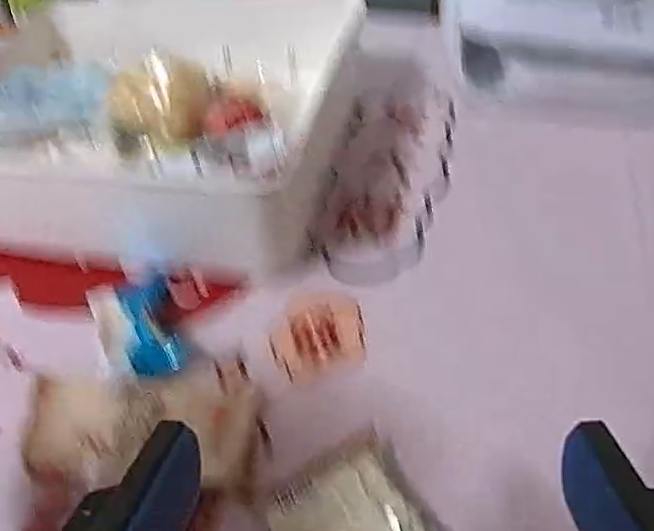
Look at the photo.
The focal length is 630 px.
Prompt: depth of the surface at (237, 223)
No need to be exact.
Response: 13 inches

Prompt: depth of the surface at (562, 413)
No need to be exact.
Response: 11 inches

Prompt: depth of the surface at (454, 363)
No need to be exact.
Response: 12 inches

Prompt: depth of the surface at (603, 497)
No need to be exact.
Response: 3 inches

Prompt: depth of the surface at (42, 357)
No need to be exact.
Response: 13 inches

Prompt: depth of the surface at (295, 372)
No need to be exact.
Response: 13 inches

